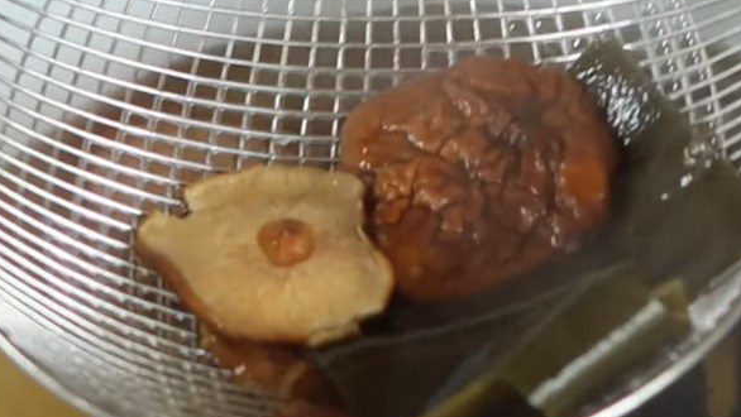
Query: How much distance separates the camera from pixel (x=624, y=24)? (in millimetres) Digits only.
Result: 434
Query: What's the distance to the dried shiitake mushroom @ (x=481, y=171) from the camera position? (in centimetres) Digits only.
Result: 41.4
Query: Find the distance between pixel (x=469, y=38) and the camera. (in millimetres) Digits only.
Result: 457
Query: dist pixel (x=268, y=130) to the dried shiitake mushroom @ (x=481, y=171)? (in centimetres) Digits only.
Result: 5.5
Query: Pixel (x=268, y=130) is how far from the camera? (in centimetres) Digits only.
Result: 44.4
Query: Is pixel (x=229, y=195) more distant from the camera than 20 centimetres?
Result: Yes
